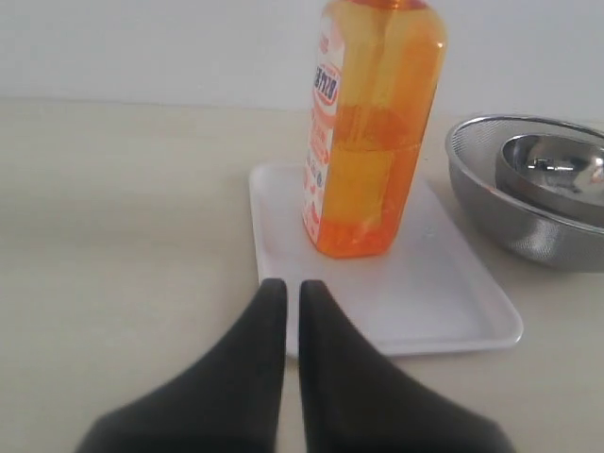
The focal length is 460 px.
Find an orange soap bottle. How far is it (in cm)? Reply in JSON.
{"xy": [377, 142], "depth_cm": 34.6}
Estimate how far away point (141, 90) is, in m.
0.629
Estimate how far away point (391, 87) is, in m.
0.324
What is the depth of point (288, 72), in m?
0.640
